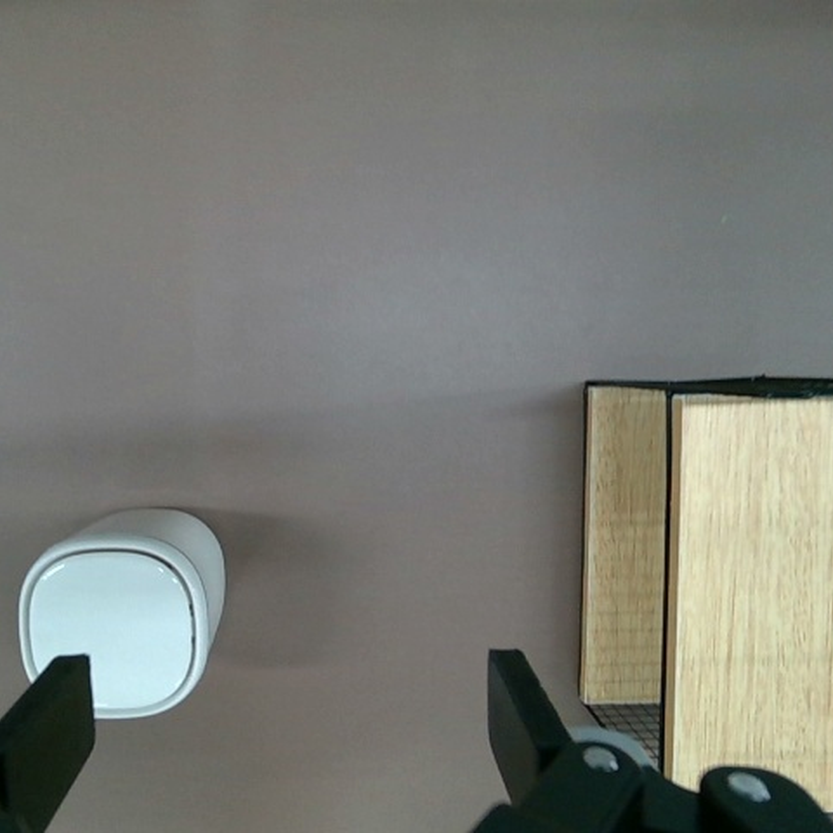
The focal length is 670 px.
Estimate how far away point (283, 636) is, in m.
0.615
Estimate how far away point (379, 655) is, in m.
0.618
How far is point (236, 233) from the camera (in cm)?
58.0
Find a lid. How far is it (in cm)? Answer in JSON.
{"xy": [113, 606], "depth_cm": 46.1}
